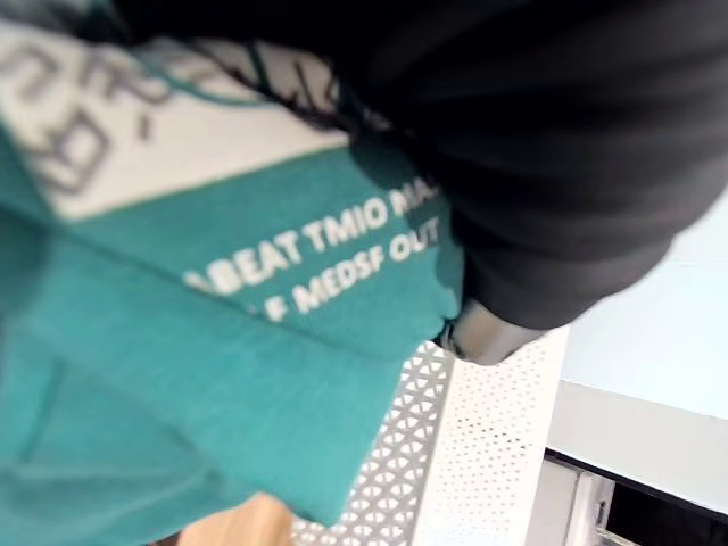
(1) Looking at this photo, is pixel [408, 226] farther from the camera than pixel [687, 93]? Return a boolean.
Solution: True
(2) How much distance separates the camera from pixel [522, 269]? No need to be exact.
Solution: 6 cm
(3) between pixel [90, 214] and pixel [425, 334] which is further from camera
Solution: Pixel [425, 334]
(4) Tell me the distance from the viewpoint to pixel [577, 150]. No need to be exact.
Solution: 5 cm
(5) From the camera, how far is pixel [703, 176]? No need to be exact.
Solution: 4 cm
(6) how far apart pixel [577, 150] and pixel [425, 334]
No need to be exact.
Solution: 5 cm
